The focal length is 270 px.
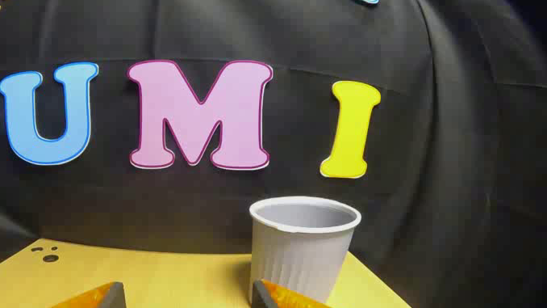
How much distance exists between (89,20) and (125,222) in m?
0.679

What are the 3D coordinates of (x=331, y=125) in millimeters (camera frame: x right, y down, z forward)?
(169, -91, 729)

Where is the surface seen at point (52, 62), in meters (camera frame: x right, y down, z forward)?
(-0.574, -0.316, 0.476)

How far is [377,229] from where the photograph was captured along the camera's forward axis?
0.824m

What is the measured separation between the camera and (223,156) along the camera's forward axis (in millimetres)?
657

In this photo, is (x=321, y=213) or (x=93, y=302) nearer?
(x=93, y=302)

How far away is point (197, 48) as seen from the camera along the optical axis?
60.1 centimetres

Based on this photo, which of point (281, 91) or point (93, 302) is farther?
point (281, 91)

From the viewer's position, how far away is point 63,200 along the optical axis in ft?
1.765

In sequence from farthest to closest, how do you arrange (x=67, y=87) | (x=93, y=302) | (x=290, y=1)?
(x=290, y=1) → (x=67, y=87) → (x=93, y=302)

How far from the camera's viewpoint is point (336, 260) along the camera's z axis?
16.88 inches

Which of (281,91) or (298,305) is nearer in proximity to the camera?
(298,305)

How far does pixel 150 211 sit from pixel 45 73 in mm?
553

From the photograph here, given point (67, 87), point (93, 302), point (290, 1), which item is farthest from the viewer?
point (290, 1)

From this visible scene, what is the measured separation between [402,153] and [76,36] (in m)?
1.062

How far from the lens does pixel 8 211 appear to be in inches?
18.13

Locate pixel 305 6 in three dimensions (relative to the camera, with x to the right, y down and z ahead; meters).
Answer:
(0.138, -0.495, 0.666)

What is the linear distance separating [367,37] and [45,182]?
1114mm

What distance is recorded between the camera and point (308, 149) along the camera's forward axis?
0.720m

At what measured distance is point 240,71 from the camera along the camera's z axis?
638mm

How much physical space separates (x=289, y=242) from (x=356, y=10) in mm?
814

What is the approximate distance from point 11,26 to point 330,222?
1.144m

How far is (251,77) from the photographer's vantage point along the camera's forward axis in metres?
0.648
